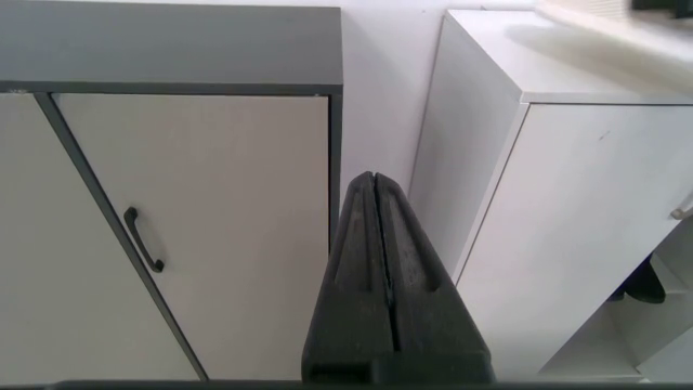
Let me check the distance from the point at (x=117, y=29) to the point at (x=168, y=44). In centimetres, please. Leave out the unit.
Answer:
10.5
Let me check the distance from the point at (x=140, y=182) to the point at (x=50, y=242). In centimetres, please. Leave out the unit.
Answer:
19.8
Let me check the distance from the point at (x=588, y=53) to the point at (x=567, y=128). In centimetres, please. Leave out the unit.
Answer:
14.2
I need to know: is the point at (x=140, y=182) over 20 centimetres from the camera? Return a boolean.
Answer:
True
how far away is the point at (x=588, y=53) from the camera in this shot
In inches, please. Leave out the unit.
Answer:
17.6
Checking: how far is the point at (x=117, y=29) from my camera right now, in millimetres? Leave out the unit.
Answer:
466
